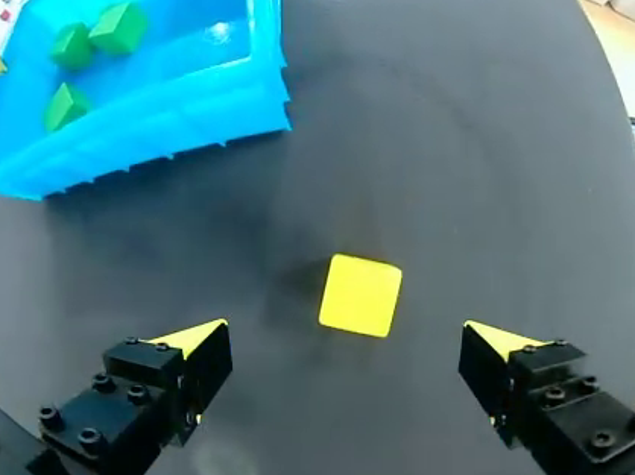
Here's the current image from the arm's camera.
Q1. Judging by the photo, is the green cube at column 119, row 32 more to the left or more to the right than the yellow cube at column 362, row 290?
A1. Left

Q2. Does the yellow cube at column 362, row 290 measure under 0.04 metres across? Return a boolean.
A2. True

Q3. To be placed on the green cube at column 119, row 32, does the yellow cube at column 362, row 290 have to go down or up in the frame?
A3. Up

